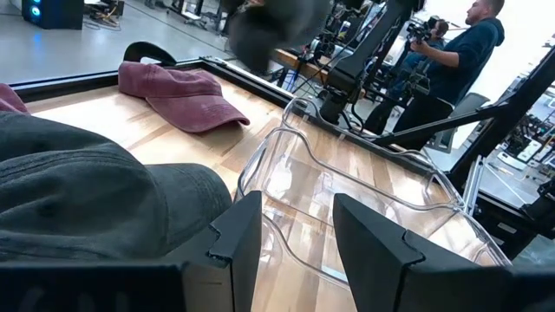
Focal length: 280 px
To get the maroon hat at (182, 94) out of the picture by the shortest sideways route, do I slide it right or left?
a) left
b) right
a) left
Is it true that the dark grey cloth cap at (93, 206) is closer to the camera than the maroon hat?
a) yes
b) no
a) yes
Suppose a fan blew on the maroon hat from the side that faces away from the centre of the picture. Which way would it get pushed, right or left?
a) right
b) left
a) right
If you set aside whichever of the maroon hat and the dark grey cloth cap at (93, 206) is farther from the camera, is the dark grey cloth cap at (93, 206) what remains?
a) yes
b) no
a) yes
